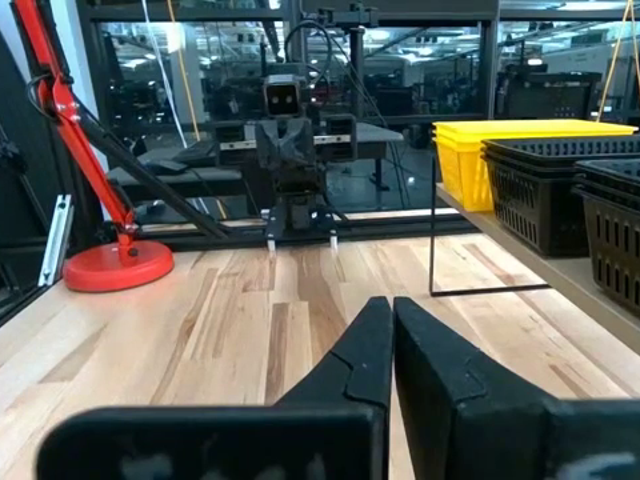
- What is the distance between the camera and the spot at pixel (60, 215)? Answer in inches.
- around 28.3 in
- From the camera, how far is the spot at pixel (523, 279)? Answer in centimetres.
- around 58.1 cm
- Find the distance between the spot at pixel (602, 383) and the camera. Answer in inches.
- around 14.5 in
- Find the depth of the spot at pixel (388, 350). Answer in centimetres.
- around 7.4 cm
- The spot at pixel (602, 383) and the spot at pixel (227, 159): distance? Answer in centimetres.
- around 49.7 cm
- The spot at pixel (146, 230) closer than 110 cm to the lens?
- yes
